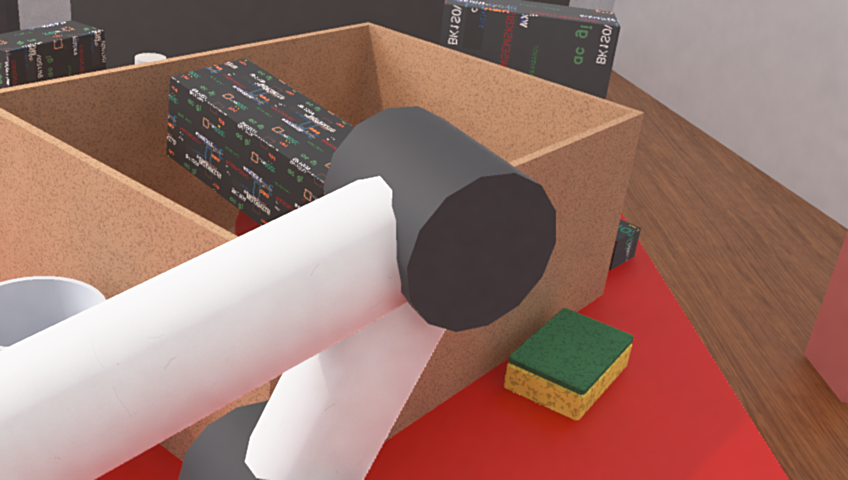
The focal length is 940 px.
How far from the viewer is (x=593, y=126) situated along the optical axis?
0.782m

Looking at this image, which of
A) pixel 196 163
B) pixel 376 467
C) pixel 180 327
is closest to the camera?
pixel 180 327

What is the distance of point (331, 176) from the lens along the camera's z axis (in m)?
0.391

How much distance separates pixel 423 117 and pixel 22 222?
1.172 feet

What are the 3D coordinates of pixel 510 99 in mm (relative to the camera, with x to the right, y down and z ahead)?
(76, -123, 827)

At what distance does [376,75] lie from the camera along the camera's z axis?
3.011 ft

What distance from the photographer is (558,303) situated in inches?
30.01

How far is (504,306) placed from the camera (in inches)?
14.81

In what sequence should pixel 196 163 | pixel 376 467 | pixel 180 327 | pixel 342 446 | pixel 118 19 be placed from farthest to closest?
pixel 118 19, pixel 196 163, pixel 376 467, pixel 342 446, pixel 180 327

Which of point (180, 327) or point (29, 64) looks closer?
point (180, 327)

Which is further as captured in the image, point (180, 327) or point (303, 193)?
point (303, 193)

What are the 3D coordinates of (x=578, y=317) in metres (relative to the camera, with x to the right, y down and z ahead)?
(0.121, 0.061, 0.735)

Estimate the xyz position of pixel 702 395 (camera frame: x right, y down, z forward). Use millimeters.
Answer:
(210, 117, 709)

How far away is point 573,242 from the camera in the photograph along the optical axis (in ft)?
2.431

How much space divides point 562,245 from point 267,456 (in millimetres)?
388

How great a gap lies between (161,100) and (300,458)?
44.1 cm

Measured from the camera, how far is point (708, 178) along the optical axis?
11.660 ft

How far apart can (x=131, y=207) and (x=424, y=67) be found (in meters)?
0.407

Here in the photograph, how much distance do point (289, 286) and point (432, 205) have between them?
2.30 inches

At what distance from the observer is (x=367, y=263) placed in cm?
34.2

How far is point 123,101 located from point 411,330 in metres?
0.434

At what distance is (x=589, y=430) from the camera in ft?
2.151

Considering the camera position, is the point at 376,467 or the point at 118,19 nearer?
the point at 376,467
